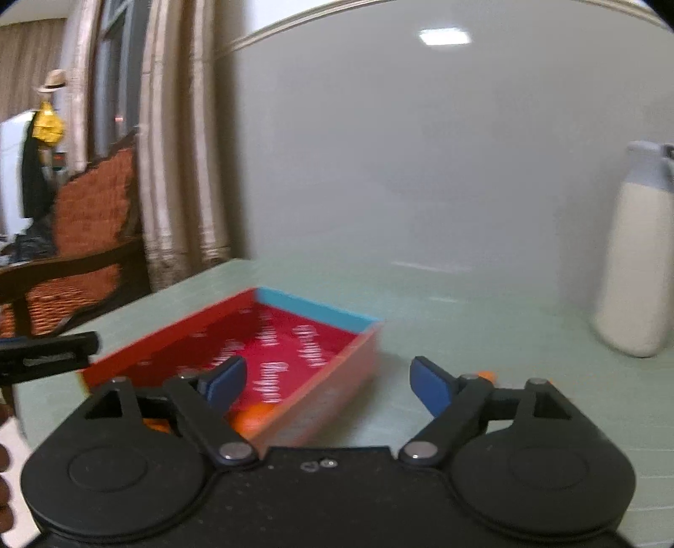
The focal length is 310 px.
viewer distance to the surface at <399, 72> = 16.9 inches
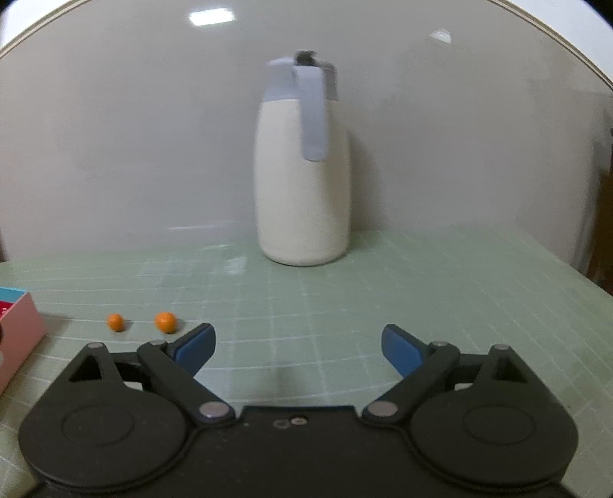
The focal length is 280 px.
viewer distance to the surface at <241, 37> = 13.4 inches
